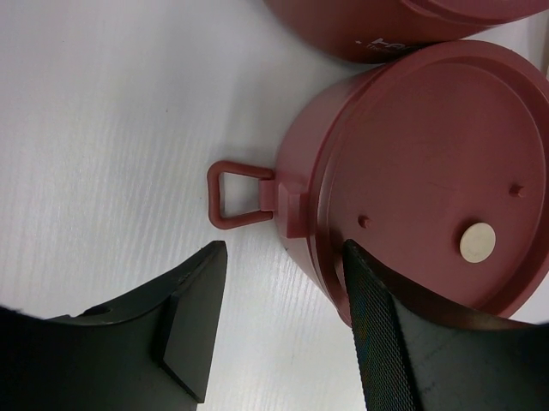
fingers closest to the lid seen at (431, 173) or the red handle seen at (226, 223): the red handle
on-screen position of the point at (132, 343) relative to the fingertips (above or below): below
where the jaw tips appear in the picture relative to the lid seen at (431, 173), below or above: below
